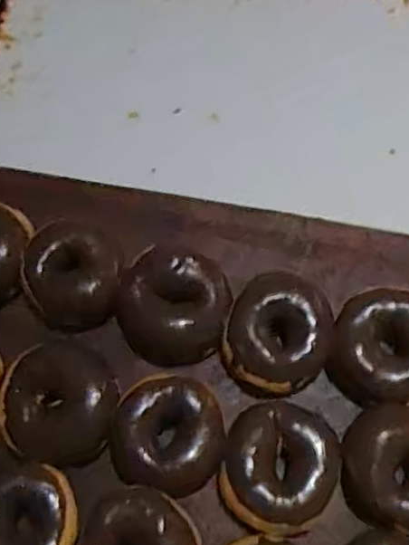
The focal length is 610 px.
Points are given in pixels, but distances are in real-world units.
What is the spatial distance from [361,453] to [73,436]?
0.751ft

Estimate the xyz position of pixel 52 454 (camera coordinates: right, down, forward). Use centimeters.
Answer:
(-12.4, 14.9, 47.6)

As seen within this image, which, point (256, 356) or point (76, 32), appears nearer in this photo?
point (256, 356)

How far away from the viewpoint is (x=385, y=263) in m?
0.555

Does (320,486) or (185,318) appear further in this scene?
(185,318)

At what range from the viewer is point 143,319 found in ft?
1.710

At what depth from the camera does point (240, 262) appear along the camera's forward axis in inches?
22.58

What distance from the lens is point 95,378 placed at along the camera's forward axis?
49.4cm

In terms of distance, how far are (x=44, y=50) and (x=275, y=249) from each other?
0.328 meters

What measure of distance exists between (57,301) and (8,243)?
7.1 centimetres

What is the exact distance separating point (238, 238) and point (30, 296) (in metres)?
0.199

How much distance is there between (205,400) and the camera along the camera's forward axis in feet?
1.573

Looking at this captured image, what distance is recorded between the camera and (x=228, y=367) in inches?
19.85

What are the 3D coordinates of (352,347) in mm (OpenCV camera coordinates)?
(120, 62, 494)

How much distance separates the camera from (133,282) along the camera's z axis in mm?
520

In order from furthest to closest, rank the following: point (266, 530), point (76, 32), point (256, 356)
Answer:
point (76, 32)
point (256, 356)
point (266, 530)

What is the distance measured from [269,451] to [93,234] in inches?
9.23

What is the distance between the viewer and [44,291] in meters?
0.527

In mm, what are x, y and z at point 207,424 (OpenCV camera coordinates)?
(3, 122, 474)

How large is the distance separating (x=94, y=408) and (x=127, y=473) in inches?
2.37

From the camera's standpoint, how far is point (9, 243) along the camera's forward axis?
545mm

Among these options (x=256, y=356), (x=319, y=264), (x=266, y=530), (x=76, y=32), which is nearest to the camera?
(x=266, y=530)

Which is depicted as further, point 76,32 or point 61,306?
point 76,32
